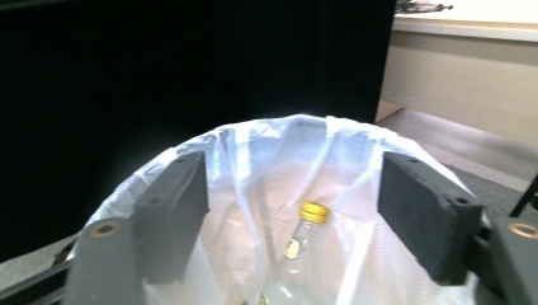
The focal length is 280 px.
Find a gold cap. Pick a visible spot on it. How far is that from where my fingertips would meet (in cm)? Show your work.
Where the fingertips would meet: at (290, 168), depth ≈ 11.2 cm
Gold cap: at (314, 212), depth ≈ 27.8 cm
Forward = object depth − fingertip depth = 27.8 − 11.2 = 16.6 cm
Right of the fingertips ≈ 3.7 cm
Down from the fingertips ≈ 5.4 cm
Straight-line distance = √(forward² + right² + down²) = √(16.6² + 3.7² + 5.4²) = 17.8 cm
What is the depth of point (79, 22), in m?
0.81
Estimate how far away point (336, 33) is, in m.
1.27
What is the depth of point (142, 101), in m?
1.00
